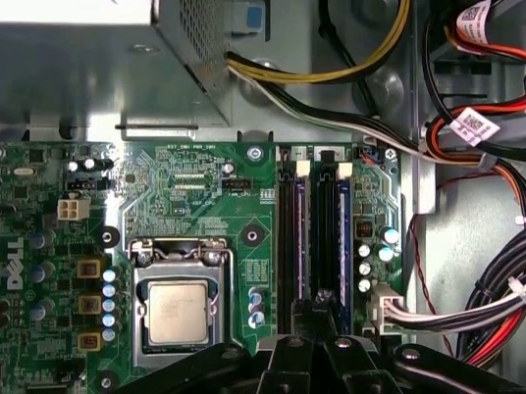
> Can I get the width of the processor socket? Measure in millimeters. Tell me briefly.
Roughly 30 millimeters.
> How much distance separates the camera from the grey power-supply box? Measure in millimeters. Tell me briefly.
It's roughly 79 millimeters from the lens.
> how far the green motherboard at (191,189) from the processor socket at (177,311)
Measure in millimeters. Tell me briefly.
About 63 millimeters.
